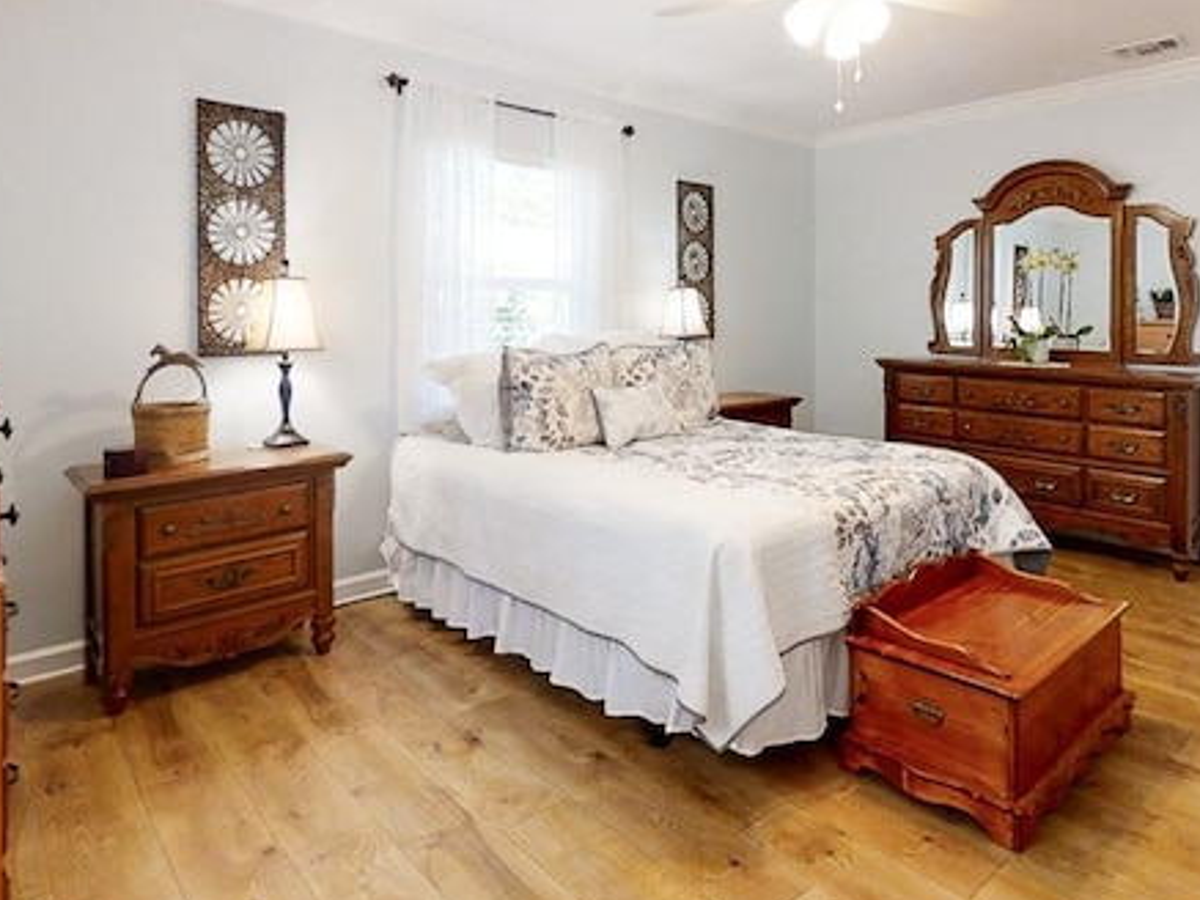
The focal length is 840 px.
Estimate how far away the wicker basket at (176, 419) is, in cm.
273.8
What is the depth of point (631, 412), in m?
3.371
